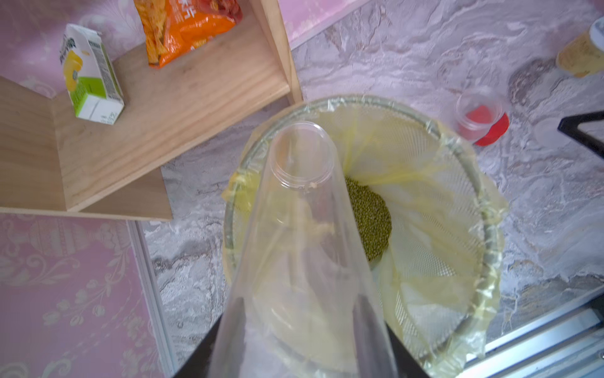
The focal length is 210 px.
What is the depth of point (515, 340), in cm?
36.2
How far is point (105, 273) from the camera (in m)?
0.49
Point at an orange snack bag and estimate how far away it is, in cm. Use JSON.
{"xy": [187, 29], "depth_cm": 28.6}
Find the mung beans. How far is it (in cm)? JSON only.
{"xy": [369, 220], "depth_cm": 39.9}
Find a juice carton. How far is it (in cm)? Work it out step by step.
Pixel: (91, 71)
Endpoints: (72, 24), (105, 123)
Span in pixels = √((105 - 72)² + (123 - 24)²) = 104 px
Actual span ≈ 14.8 cm
Distance from the camera = focal length × actual span / span in pixels = 210 × 14.8 / 104 = 29.9 cm
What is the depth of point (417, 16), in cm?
50.4
